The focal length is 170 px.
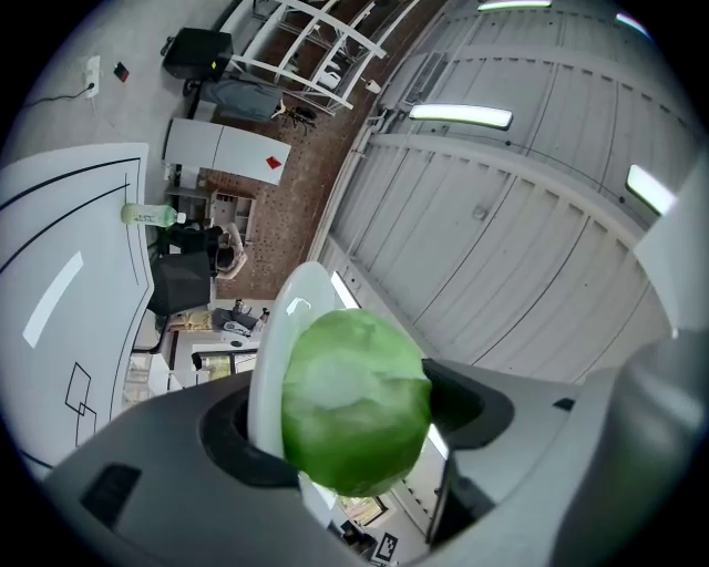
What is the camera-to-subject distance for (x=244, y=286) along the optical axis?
10.134 feet

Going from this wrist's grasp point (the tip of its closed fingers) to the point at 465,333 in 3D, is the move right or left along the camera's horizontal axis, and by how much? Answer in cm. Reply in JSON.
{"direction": "right", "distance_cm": 104.4}

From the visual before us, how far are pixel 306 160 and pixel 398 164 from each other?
1.424 m

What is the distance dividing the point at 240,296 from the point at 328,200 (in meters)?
2.684

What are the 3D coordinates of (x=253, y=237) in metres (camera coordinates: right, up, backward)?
(-1.813, 0.782, -2.614)

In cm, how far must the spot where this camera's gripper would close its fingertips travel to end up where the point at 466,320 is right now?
169.4

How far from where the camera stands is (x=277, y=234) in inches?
110.89

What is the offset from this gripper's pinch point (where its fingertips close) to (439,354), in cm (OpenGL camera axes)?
(86.6, -71.9, -146.4)

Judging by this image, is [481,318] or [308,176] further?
[308,176]

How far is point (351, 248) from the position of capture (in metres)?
2.823

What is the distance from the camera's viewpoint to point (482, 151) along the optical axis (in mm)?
1082

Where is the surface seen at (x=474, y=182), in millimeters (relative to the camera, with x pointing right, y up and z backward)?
(1179, 997, -1311)

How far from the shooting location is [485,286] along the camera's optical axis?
4.209 feet

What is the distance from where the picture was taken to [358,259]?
2666mm

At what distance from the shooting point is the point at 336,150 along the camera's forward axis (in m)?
2.329

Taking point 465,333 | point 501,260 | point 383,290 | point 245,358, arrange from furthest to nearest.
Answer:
point 245,358, point 383,290, point 465,333, point 501,260

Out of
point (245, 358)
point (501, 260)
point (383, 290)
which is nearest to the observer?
point (501, 260)

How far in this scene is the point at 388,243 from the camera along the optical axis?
220.0 centimetres

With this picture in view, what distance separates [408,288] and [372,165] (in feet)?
6.962

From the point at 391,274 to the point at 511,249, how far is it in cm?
136.0

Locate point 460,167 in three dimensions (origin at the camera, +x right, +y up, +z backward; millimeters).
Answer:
(1109, 1222, -1406)

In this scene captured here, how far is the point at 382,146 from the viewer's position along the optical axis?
2281mm

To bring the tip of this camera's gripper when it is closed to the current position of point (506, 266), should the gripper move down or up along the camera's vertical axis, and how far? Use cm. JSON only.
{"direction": "up", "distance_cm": 18.7}

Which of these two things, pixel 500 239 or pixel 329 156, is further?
pixel 329 156

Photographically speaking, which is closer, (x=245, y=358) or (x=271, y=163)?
(x=271, y=163)

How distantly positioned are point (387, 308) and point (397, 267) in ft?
1.793

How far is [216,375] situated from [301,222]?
3135mm
